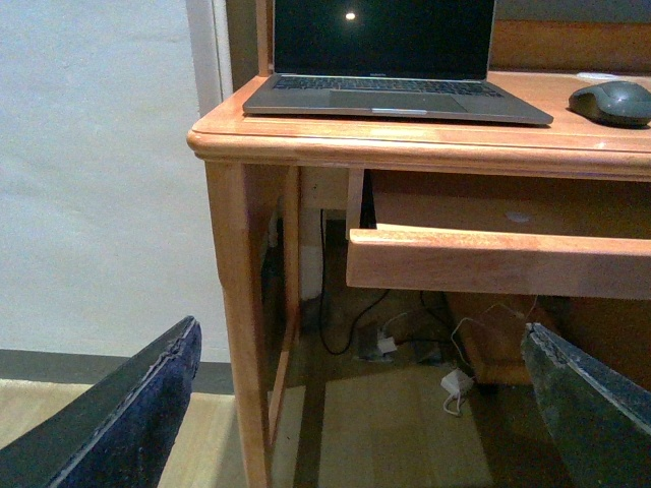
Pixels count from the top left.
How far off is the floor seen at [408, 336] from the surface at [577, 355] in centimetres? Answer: 111.3
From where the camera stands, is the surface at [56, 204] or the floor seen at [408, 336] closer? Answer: surface at [56, 204]
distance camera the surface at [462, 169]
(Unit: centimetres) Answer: 33.8
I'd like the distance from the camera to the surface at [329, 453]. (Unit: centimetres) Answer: 86.1
